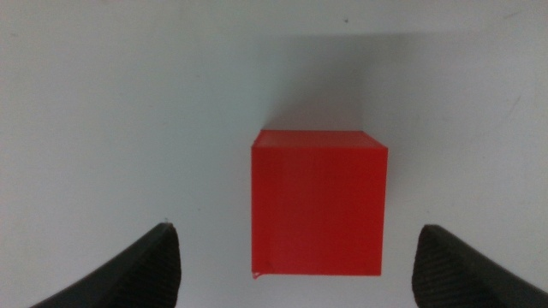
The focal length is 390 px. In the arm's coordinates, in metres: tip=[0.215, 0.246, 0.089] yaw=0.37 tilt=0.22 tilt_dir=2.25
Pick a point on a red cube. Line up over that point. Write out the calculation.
Red cube: at (317, 204)
Going straight down, the gripper lands at: (296, 224)
Offset right in the picture ≈ 0.007 m
Offset up in the picture ≈ 0.008 m
Picture right, in the arm's axes = (cos(yaw), sin(yaw)) = (cos(0.37), sin(0.37)) = (0.932, 0.362)
Picture up, in the arm's axes = (-sin(yaw), cos(yaw)) = (-0.362, 0.932)
Move = offset right × picture right + offset up × picture up = 0.007 × (0.932, 0.362) + 0.008 × (-0.362, 0.932) = (0.004, 0.010) m
Target = tip + move = (0.215, 0.246) + (0.004, 0.010) = (0.219, 0.256) m
Length of the move = √(0.004² + 0.010²) = 0.011 m
Lined up before the move (within 0.02 m)? 0.011 < 0.02, so yes
